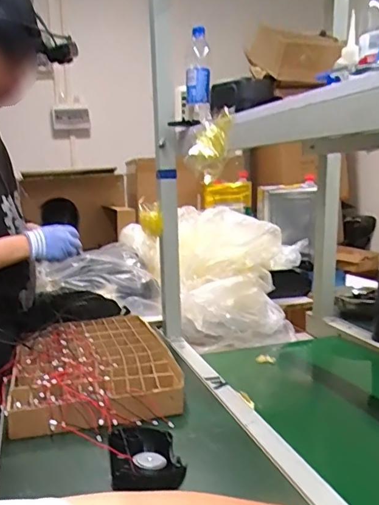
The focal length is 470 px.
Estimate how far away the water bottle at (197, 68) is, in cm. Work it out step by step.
Endpoints: (198, 25), (197, 120)
Real size ~ 21.5 cm
Size in the image = sqrt((198 - 197)**2 + (120 - 25)**2) = 95 px
Depth = focal length * real size / size in the image = 470 * 21.5 / 95 = 106.4 cm
